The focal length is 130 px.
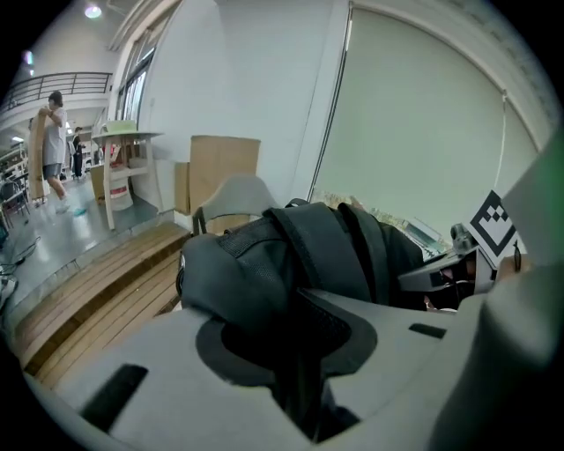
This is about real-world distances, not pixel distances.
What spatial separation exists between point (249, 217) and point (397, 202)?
1133mm

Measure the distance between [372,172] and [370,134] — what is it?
0.265 metres

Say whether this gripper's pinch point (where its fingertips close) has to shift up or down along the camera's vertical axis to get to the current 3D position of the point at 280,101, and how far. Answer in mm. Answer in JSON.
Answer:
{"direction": "up", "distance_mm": 789}

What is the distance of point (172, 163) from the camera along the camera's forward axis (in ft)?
3.193

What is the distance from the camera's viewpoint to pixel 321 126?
0.616m

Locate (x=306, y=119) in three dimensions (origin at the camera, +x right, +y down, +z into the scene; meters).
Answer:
(0.129, -0.599, 0.629)

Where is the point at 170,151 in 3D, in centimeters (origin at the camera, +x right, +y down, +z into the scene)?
(-112.5, -73.9, 98.3)

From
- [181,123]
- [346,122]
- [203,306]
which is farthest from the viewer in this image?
[181,123]

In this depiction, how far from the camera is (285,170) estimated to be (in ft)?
2.577

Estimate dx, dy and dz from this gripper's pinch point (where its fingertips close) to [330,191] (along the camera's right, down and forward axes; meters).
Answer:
(0.346, -0.304, 0.833)

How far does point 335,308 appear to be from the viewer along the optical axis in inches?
2.52

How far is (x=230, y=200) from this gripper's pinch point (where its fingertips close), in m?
0.796

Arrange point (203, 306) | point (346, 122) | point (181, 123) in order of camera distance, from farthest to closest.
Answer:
point (181, 123), point (346, 122), point (203, 306)

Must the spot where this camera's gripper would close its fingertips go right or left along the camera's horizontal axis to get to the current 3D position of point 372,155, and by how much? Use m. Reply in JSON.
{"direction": "right", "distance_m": 0.607}

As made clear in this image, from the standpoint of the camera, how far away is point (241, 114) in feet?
2.324

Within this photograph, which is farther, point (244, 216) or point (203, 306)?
point (244, 216)

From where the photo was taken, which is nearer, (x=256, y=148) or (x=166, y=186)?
(x=256, y=148)

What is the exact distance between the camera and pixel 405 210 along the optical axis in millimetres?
807

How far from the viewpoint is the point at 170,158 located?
3.328 ft

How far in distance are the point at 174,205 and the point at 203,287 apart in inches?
60.63

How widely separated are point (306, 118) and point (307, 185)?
1.290ft

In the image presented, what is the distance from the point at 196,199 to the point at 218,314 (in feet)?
4.064

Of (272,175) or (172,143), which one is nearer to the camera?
(272,175)

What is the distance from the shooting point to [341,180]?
0.888m

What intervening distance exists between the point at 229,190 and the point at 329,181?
0.692 meters

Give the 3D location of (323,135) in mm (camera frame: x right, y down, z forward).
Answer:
(277, -617, 788)

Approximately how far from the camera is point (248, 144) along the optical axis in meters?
0.774
